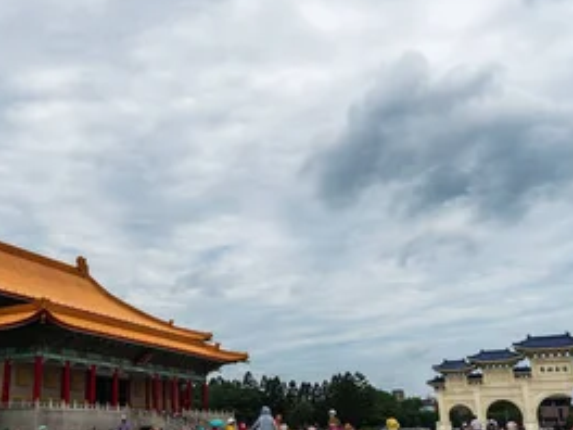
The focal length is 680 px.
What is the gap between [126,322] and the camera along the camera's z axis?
4625cm

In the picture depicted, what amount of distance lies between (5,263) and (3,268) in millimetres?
892

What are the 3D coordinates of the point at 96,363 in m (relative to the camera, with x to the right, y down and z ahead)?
(-11.99, 9.43, 41.27)

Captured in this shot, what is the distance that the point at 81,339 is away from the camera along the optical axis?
40507mm

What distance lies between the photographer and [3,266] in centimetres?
4593

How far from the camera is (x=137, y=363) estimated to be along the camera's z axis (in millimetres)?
45690

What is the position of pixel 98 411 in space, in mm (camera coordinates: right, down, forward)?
(-10853, 11395, 37720)

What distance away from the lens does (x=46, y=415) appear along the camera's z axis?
3448 centimetres

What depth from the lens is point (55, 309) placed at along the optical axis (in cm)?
3796

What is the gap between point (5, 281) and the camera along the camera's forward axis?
143ft

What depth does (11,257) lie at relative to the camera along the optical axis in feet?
158

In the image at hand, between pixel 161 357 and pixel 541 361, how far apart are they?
119 feet

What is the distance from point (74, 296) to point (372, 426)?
39842 millimetres

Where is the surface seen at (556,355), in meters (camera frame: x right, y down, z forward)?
(23.95, 12.89, 65.52)

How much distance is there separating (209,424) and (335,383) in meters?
35.2

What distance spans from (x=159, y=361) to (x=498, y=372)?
3392cm

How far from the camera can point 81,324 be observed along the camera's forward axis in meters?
38.8
